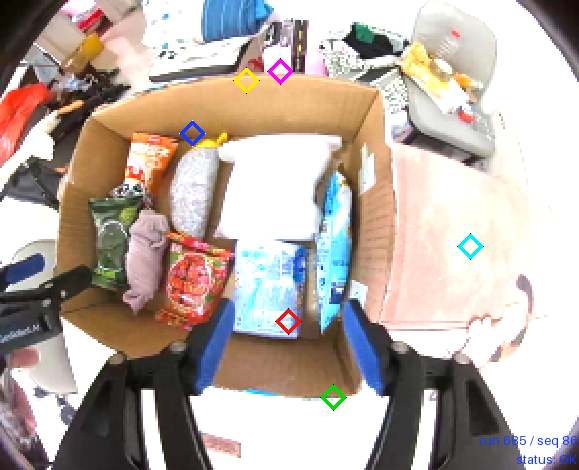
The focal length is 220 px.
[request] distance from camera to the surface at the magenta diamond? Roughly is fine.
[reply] 601 millimeters
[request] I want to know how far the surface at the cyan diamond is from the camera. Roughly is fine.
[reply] 241 millimeters
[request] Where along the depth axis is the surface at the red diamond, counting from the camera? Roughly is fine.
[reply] 200 millimeters
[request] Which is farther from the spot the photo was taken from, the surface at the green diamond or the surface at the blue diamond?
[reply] the surface at the blue diamond
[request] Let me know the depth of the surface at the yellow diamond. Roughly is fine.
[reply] 154 millimeters
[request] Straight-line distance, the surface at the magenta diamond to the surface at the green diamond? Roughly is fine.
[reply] 852 millimeters
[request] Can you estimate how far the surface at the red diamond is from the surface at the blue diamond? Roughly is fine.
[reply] 248 millimeters
